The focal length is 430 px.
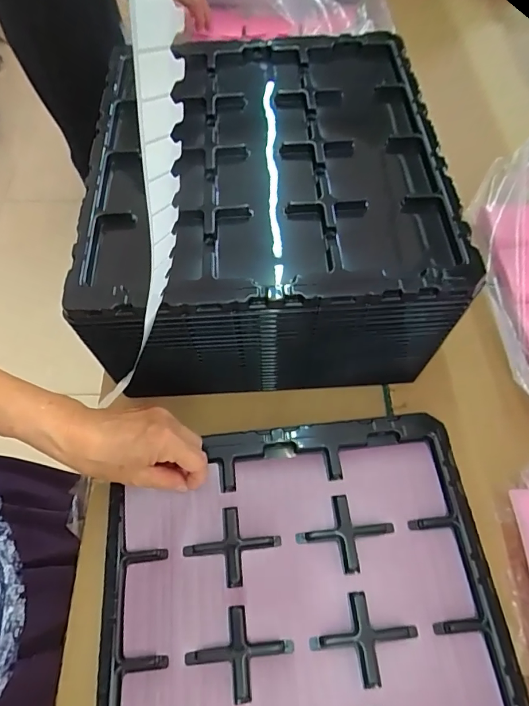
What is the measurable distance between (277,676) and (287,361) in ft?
0.880

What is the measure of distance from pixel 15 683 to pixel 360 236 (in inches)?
20.04

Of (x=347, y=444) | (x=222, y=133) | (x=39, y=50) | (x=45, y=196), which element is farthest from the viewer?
(x=45, y=196)

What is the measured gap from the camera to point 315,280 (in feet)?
1.134

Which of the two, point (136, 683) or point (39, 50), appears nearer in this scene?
point (136, 683)

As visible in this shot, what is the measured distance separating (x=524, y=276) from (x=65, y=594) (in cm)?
62.3

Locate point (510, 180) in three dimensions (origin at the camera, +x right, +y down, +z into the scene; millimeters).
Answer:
(297, -208, 526)

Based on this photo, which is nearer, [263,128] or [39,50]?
[263,128]

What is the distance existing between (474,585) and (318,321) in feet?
0.862

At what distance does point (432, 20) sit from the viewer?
0.799 m

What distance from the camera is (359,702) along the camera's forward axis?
0.344 m

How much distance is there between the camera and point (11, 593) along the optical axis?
1.252 feet

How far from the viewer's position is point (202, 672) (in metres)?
0.358

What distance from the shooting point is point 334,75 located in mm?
489

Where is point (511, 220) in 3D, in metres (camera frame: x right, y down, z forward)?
(0.299, -0.160, 0.528)

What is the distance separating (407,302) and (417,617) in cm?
26.7

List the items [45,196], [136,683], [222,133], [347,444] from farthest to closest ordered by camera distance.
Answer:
1. [45,196]
2. [222,133]
3. [347,444]
4. [136,683]

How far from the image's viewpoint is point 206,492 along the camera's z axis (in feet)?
1.380

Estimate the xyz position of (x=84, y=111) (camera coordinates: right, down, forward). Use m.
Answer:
(-0.464, -0.619, 1.110)

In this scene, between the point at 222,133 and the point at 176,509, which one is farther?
the point at 222,133

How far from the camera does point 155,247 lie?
26.7 cm

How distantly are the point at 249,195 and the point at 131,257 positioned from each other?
0.681 feet

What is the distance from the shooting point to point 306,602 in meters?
0.378
